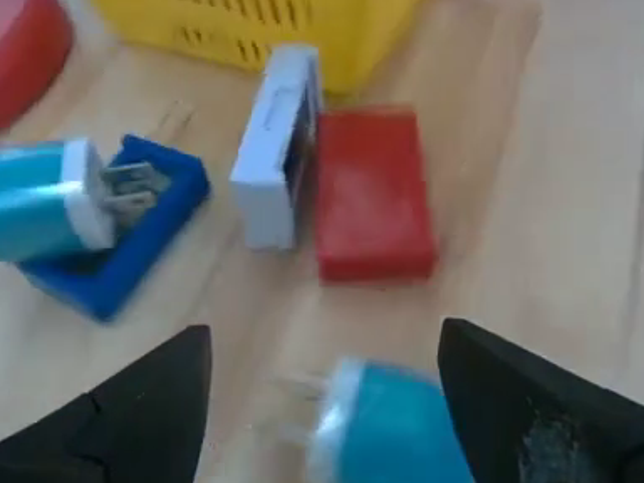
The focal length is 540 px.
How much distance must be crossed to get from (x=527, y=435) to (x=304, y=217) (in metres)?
0.124

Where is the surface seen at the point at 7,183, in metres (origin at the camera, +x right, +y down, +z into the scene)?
(-0.090, -0.017, 0.149)

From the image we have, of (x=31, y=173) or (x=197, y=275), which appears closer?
(x=31, y=173)

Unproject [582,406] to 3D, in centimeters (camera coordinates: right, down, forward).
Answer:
(3.3, 2.1, 7.1)

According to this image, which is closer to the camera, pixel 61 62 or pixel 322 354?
pixel 322 354

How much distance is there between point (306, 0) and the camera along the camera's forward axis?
17.4 centimetres

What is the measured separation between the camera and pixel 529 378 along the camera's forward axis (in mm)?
80

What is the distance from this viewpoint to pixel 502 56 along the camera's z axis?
0.770ft

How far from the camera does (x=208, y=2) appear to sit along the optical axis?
19.6cm

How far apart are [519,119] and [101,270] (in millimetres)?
161

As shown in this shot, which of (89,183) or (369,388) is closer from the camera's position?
(369,388)

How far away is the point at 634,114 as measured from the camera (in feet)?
0.689

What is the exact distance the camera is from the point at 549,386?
7.7 cm

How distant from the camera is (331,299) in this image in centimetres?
17.2

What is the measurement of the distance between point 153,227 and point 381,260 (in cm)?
7.5

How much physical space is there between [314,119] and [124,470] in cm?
15.3

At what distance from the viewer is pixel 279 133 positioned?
6.62 inches

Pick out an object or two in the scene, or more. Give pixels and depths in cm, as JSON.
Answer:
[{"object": "red block", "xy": [371, 193], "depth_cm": 17.5}]
